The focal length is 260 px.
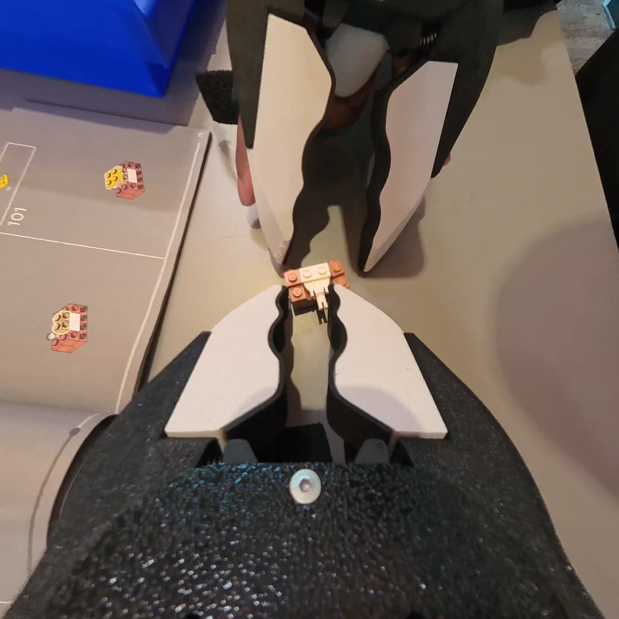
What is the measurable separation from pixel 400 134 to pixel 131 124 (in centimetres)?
17.5

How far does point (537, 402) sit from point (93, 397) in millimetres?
240

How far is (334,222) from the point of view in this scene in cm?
16.7

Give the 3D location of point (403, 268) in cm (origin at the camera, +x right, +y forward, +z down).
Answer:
(5.9, 16.2, -2.6)

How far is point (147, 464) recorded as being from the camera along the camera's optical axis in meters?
0.06

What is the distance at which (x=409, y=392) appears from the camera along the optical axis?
0.07m

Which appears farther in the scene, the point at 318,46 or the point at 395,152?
the point at 395,152

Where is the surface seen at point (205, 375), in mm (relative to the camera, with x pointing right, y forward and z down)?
(-31, 76, 19)

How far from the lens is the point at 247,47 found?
0.09m

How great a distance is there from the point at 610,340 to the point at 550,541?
0.599ft

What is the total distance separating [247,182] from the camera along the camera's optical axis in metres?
0.13

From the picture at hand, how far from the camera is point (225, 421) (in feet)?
0.21

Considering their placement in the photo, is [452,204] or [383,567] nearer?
[383,567]

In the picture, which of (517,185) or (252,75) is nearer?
(252,75)

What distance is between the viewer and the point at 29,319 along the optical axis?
0.14 meters

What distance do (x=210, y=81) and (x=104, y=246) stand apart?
113mm

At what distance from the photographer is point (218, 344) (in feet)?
0.29

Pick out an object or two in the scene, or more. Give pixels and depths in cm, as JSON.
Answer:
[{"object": "small brick assembly", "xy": [315, 283], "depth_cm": 13.6}, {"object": "plain beige table", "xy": [502, 301], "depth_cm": 16.1}, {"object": "blue bin", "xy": [83, 40], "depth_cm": 14.7}, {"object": "grey instruction sheet", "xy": [83, 251], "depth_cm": 15.1}]
